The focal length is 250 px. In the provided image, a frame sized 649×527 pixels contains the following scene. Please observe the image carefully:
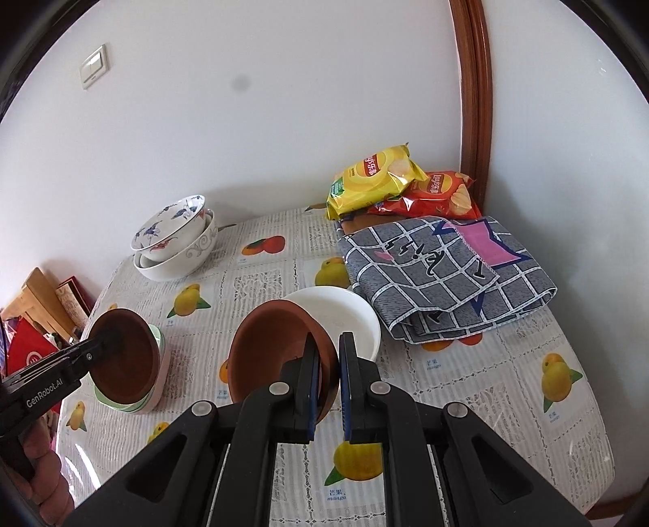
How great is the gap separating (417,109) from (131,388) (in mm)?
632

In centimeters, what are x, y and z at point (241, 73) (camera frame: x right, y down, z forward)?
(-16.7, -38.6, 33.8)

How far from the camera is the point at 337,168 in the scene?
0.502m

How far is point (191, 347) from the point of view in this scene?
308mm

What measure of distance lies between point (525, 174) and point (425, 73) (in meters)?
0.296

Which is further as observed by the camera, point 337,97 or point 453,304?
point 337,97

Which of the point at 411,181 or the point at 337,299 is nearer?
the point at 337,299

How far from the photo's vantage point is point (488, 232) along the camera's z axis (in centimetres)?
31.6

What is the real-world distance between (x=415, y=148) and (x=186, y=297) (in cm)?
55.4

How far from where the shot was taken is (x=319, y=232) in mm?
452

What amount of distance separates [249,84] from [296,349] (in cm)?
48.6

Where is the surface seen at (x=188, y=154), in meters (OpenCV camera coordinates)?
(-0.300, -0.259, 0.424)

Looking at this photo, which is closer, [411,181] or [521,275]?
[521,275]

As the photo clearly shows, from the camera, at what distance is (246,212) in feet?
1.767

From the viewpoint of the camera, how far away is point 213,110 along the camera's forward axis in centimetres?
37.6

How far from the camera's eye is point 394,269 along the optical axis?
29.7cm

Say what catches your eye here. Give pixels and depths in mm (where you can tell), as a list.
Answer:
- green plate [121,407]
- white bowl [344,315]: 267 mm
- red chip bag [438,195]: 375 mm
- yellow chip bag [373,178]: 391 mm
- folded grey checked cloth [438,276]: 298 mm

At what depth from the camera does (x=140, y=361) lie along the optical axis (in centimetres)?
13.4
